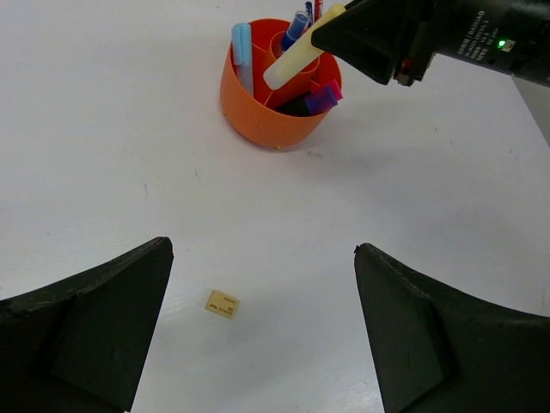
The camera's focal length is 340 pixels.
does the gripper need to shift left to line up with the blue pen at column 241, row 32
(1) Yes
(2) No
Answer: 1
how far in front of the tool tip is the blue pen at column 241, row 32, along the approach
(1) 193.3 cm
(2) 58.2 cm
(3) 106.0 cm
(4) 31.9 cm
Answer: 4
